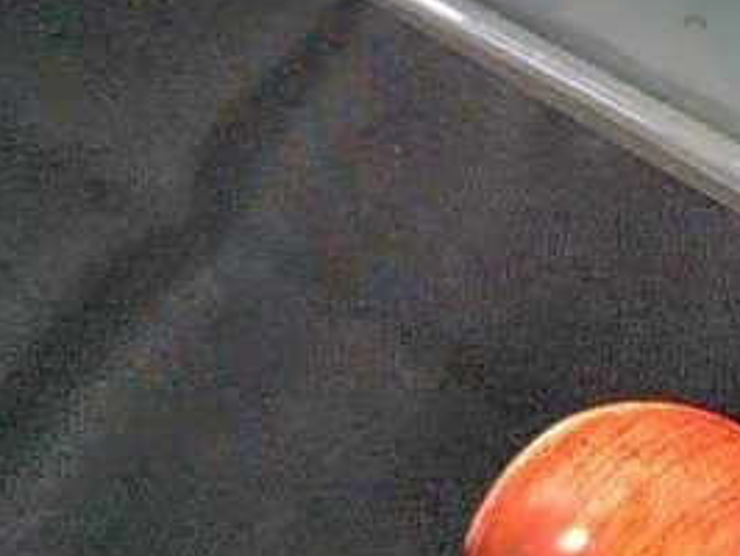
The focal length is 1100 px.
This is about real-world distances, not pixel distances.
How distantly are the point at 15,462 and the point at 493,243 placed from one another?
10.0 centimetres

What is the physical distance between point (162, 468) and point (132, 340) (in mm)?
27

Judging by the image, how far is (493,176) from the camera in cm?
22.7

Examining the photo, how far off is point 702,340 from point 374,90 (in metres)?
0.088

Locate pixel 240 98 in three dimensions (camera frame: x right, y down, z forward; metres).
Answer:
(-0.027, -0.039, 0.243)

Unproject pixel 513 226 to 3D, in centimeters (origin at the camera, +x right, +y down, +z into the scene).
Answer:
(2.9, -1.1, 22.3)

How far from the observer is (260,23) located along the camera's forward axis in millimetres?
249

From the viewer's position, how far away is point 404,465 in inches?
8.39

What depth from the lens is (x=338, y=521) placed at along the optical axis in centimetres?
21.2

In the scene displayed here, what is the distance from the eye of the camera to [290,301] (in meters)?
0.227

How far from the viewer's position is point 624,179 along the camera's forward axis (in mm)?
221

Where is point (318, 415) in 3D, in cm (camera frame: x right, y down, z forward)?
(-0.9, 2.6, 21.9)

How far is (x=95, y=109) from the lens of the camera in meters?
0.249

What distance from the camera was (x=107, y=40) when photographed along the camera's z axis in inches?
10.00

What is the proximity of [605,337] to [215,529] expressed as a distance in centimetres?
8.1

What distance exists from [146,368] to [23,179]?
0.052 meters

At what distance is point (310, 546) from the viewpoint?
8.35 inches

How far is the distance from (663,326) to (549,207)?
1.33 inches
